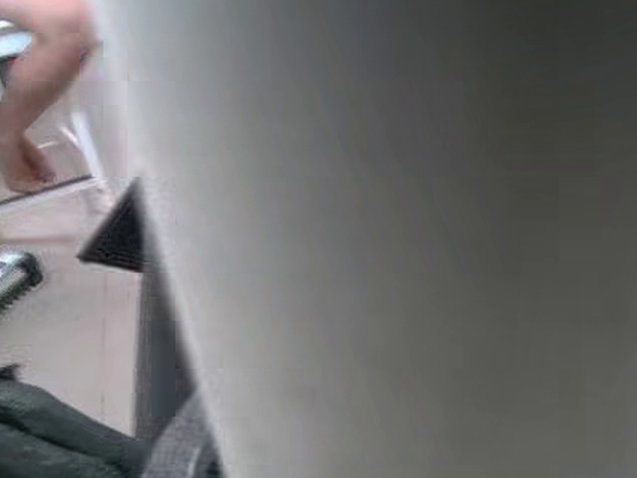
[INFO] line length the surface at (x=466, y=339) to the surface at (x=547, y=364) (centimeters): 0.7
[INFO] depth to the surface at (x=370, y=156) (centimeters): 4.5
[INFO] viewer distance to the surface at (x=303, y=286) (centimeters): 5.2
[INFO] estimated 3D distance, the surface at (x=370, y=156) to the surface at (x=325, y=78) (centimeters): 0.7
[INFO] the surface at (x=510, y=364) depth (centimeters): 5.0
